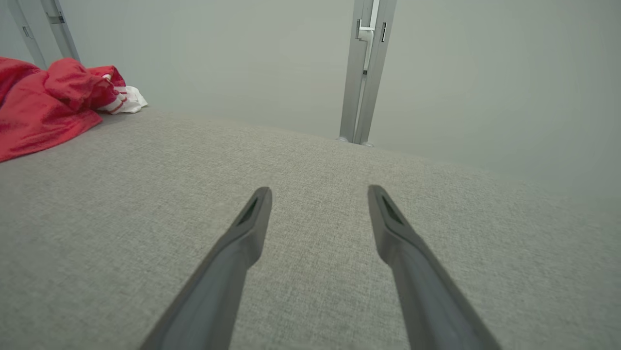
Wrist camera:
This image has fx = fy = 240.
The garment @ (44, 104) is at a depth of 0.253 metres.
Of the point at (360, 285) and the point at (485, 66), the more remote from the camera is the point at (485, 66).
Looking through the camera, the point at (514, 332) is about 0.119 metres away.
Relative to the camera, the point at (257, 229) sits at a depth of 0.086 metres.
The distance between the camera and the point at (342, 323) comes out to 0.120 metres.
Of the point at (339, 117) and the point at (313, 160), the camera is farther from the point at (339, 117).
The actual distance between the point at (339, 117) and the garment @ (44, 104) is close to 0.516 metres.
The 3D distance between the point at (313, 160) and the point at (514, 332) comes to 0.197 metres.
